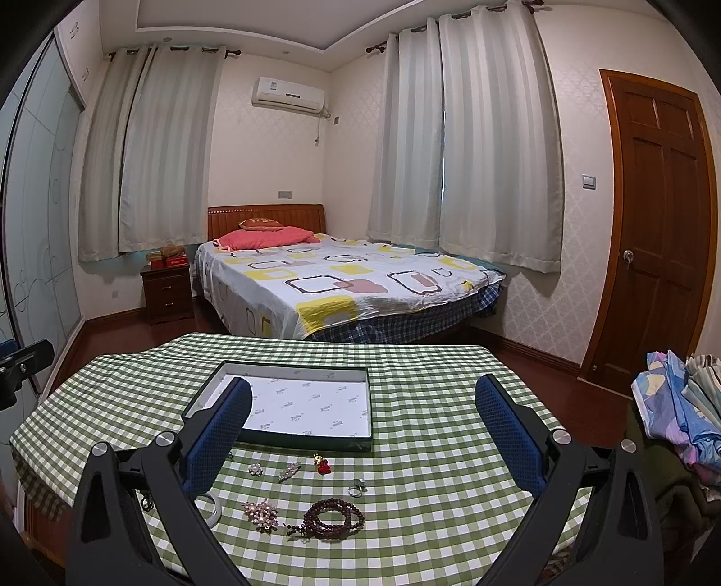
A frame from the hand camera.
What depth does the camera see the pearl brooch at pixel (262, 515) at, in feet? Just the number.
0.8
What's the depth of pixel (300, 101) in this frame, in feet? Just the number.
8.1
Quick check: how far is pixel (263, 418) from the pearl brooch at pixel (262, 515), in feet? Just the number.
0.7
distance camera pixel (559, 369)
Answer in feet. Just the number.
4.8
How far apart, point to point, are pixel (350, 146) and pixel (173, 423), in feet? Just the number.
9.8
Pixel (263, 418) or pixel (449, 322): which one is farther away from the camera?
pixel (449, 322)
Say the depth of pixel (173, 423). Answer in feet. Just the number.
1.3
how much behind pixel (369, 250) is pixel (350, 146)
Answer in feet. Just the number.
1.9
